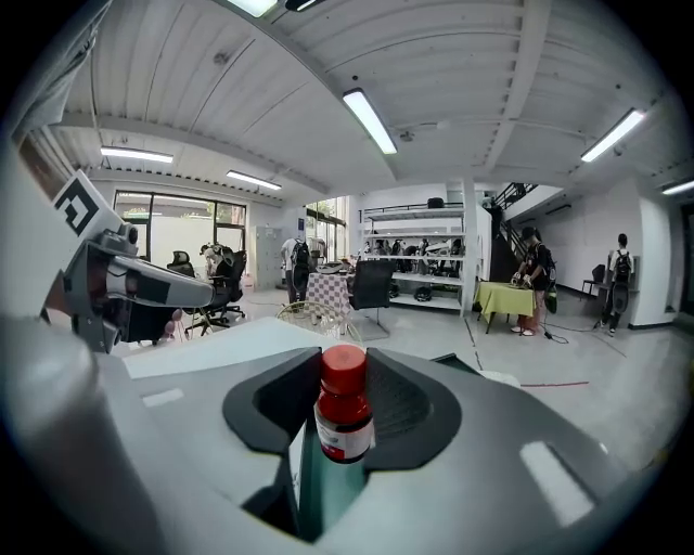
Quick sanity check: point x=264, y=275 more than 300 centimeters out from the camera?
yes
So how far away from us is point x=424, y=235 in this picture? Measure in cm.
292.0 centimeters
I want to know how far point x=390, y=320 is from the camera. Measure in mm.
2563 millimeters
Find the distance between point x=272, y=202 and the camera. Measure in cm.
501.5 centimeters
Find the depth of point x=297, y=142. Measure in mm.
2319 millimeters
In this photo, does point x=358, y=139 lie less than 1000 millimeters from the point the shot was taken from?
no
